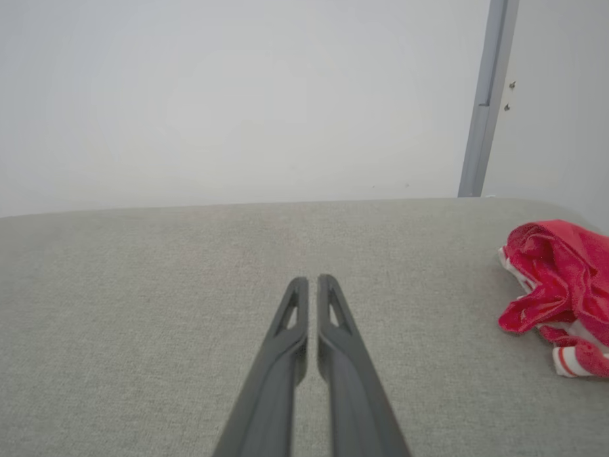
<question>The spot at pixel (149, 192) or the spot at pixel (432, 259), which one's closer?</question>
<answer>the spot at pixel (432, 259)</answer>
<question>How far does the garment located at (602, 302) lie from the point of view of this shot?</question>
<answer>~21.2 cm</answer>
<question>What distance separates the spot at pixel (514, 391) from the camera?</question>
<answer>~21.5 cm</answer>
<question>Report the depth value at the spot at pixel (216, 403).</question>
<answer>~22.7 cm</answer>
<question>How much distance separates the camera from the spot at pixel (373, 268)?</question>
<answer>~32.8 cm</answer>
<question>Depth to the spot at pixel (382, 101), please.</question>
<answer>~58.4 cm</answer>
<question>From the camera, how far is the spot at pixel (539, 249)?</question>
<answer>~25.6 cm</answer>
